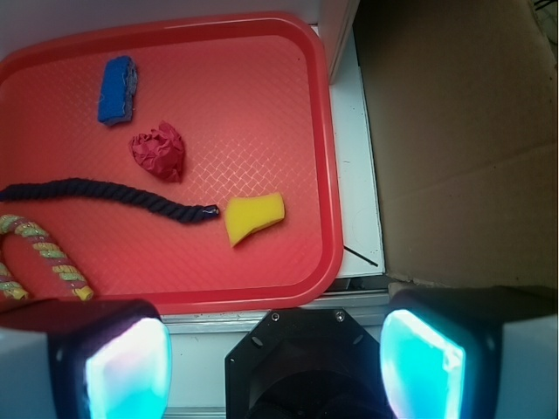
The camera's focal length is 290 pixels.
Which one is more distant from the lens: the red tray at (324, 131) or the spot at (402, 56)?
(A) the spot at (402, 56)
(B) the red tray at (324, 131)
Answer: B
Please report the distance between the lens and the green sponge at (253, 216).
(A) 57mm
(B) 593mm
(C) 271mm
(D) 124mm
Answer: C
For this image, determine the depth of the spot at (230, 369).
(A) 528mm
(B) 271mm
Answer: B
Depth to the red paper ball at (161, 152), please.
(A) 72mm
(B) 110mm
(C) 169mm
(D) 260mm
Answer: D
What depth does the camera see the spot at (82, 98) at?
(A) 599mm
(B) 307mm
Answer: B
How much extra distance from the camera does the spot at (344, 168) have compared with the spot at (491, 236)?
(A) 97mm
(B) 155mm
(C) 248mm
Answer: B
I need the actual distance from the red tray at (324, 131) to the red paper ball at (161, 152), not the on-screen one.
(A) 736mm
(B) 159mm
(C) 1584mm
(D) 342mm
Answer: B
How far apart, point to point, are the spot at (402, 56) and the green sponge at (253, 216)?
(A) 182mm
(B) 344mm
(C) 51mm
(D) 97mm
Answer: A
